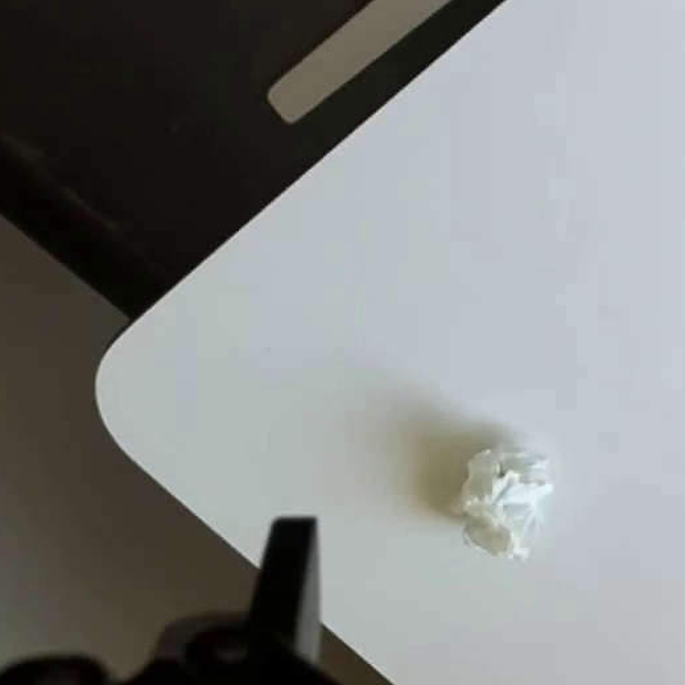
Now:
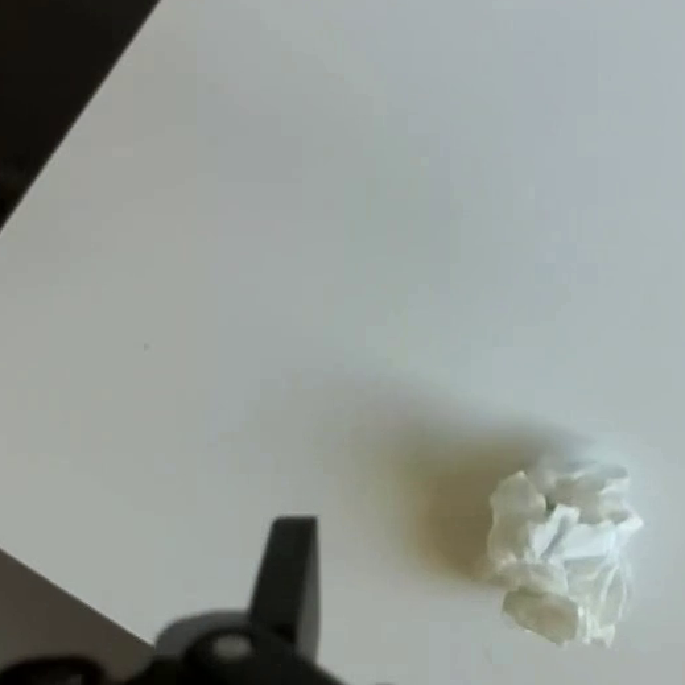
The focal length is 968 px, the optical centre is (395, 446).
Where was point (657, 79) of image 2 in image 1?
[589, 242]
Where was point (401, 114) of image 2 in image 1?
[447, 241]
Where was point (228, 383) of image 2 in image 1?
[318, 378]
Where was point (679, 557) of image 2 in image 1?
[572, 511]
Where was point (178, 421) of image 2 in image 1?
[282, 397]
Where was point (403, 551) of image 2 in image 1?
[406, 491]
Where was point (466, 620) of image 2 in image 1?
[438, 539]
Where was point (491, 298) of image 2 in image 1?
[482, 346]
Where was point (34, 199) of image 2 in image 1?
[224, 259]
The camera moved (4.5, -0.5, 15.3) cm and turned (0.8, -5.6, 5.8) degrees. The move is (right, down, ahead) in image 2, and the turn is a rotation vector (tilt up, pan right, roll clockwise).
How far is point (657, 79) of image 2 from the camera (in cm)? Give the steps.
In image 1: (589, 242)
Lens distortion: small
Without the rotation = (589, 242) rotated by (-0.8, 5.6, -5.8) degrees = (667, 228)
Parallax in y = 228 - 79 = 149 px
Pixels from centre = 228 - 446 = -218 px
Depth = (focal length * move down - pixels from centre * move ahead) / parallax = (968 * (-0.5) - (-218) * 15.3) / 149 = (-484 - (-3335.4)) / 149 = 2851.4 / 149 = 19.1 cm
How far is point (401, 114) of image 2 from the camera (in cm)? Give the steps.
In image 1: (447, 241)
Lens distortion: small
Without the rotation = (447, 241) rotated by (-0.8, 5.6, -5.8) degrees = (522, 244)
Parallax in y = 244 - 114 = 130 px
Pixels from centre = 244 - 446 = -202 px
Depth = (focal length * move down - pixels from centre * move ahead) / parallax = (968 * (-0.5) - (-202) * 15.3) / 130 = (-484 - (-3090.6)) / 130 = 2606.6 / 130 = 20.1 cm
